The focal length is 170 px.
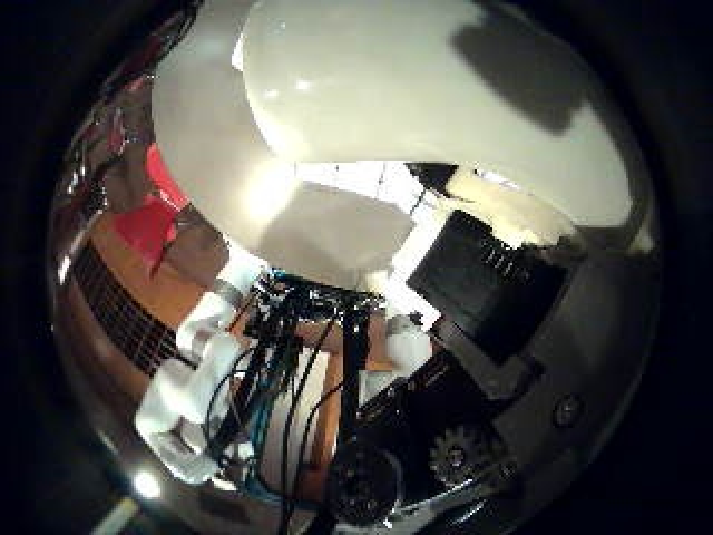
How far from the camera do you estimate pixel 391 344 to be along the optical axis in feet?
1.07

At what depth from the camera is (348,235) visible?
284 millimetres

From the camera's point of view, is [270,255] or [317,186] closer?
[317,186]

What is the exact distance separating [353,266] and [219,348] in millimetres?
305

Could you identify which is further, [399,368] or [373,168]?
[399,368]

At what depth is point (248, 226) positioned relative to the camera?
0.29 metres

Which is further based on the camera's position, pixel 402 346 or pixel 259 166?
pixel 402 346

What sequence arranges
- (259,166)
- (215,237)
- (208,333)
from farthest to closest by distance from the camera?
1. (215,237)
2. (208,333)
3. (259,166)

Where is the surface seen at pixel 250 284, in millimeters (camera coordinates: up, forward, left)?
(-58, 417, 280)

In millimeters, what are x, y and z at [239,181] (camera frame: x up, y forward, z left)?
(134, 230, 188)

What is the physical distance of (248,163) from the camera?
0.684 feet

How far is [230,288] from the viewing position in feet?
1.16

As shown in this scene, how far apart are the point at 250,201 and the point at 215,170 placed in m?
0.09

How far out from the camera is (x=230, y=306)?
1.117 feet

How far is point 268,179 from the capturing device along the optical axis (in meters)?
0.23

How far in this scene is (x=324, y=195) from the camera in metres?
0.24

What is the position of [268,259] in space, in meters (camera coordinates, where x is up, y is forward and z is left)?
(0.007, 0.352, 0.189)

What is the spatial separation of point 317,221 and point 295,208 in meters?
0.04

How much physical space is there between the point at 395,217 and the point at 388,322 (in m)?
0.23

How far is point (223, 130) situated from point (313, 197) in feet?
0.60

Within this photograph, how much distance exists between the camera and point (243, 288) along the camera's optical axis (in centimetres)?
39.1

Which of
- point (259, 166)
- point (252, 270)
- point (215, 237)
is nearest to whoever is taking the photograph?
point (259, 166)

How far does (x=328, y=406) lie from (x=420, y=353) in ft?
9.71
